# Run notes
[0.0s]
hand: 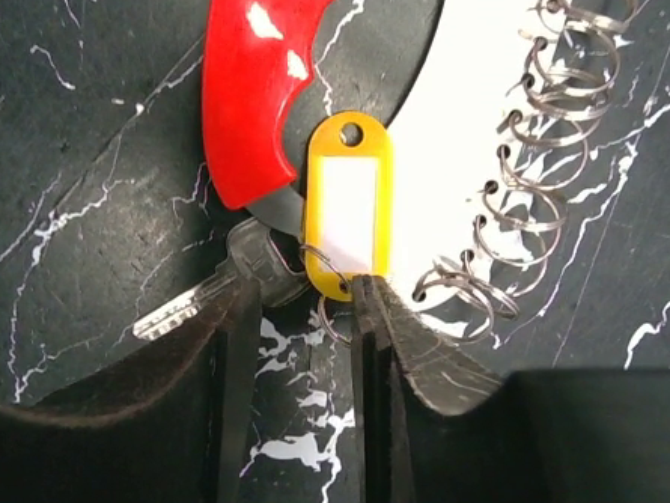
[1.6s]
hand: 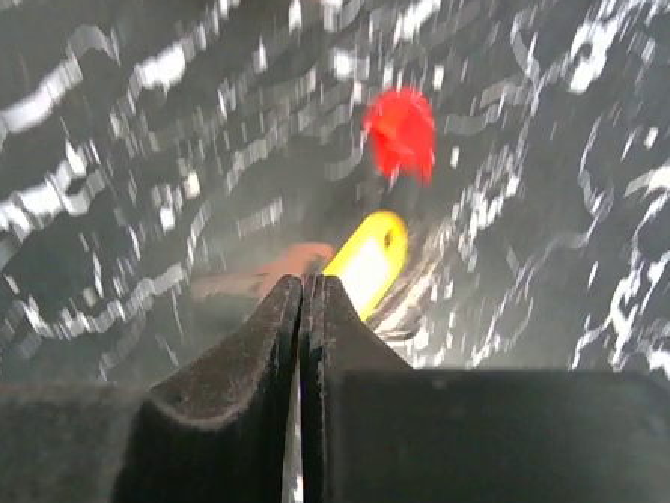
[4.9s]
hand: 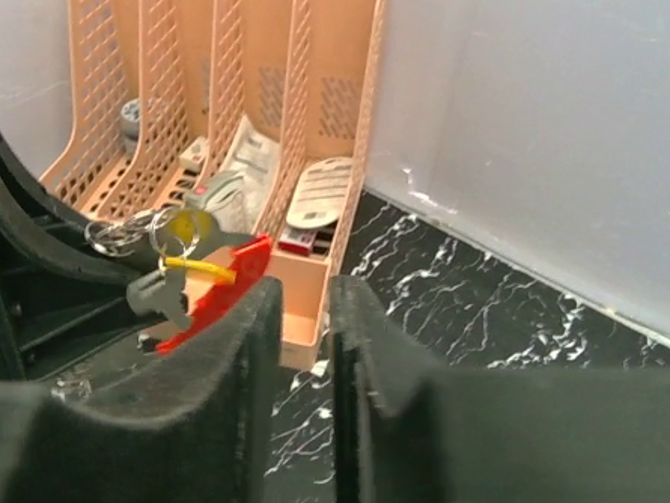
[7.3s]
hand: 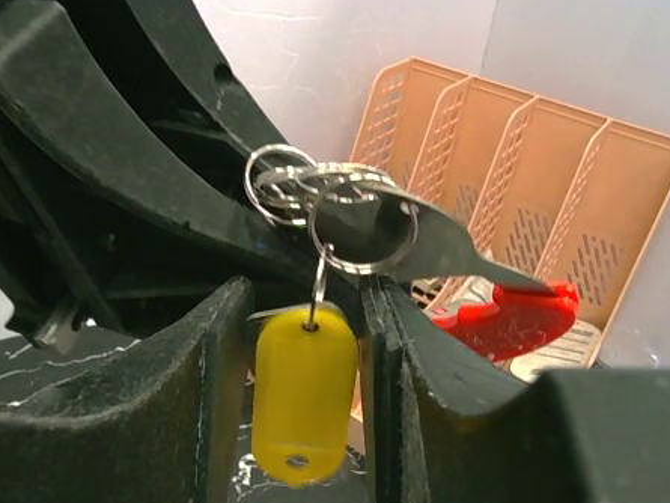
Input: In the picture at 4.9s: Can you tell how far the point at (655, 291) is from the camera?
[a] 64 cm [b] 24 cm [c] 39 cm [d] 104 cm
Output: a
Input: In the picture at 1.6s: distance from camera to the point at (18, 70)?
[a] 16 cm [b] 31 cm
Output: b
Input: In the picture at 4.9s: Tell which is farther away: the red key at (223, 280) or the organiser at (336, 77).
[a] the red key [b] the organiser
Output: b
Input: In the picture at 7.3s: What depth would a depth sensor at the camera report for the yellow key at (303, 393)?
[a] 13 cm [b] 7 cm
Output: a
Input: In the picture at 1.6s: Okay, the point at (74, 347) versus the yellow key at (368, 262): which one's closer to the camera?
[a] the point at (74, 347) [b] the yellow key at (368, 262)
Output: b
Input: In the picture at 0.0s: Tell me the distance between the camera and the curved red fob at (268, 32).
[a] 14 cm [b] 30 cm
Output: a
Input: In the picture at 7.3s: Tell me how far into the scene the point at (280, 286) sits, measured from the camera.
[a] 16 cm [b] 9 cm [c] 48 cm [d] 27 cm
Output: a
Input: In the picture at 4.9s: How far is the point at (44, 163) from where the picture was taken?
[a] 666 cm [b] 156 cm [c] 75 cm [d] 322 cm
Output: c
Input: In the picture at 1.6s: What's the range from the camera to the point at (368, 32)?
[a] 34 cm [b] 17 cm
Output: a
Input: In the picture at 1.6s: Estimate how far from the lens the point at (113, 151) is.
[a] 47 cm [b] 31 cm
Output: b
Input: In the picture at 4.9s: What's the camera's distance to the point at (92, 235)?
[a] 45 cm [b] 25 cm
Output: b
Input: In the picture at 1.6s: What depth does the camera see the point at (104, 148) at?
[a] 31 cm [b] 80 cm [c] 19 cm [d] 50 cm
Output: a
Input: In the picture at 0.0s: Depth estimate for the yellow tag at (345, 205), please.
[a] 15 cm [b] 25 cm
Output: a
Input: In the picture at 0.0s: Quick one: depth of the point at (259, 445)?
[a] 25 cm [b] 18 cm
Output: b
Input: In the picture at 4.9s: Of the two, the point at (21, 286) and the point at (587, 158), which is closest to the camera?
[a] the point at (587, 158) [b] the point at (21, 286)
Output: b
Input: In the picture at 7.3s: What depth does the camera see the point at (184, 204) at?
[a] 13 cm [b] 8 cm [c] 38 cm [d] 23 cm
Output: a
